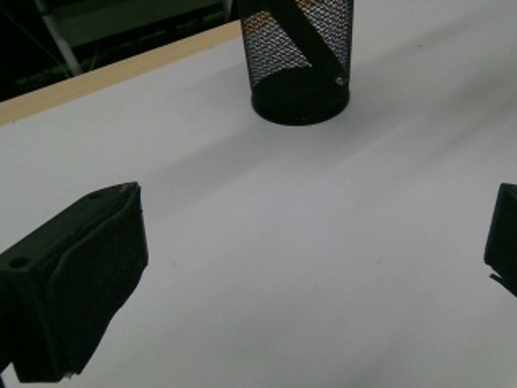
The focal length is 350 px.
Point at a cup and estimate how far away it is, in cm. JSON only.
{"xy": [299, 73], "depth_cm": 24.5}
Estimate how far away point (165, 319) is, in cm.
17.1
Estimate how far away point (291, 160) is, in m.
0.245
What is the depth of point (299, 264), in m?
0.188
